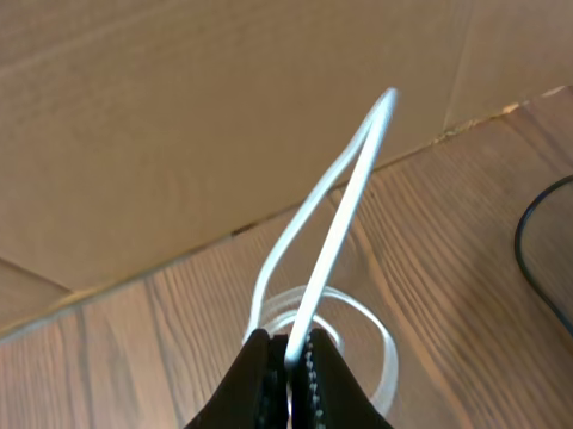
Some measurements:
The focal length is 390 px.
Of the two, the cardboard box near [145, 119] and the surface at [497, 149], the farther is the surface at [497, 149].
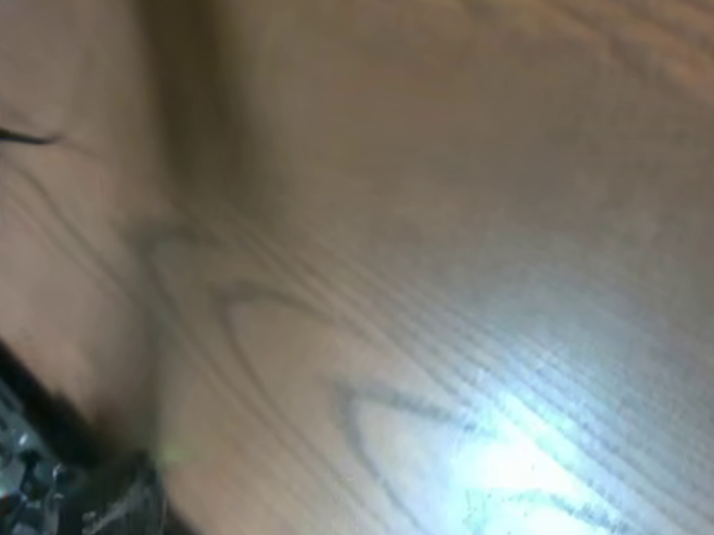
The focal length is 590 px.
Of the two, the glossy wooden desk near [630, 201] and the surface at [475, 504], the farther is the surface at [475, 504].
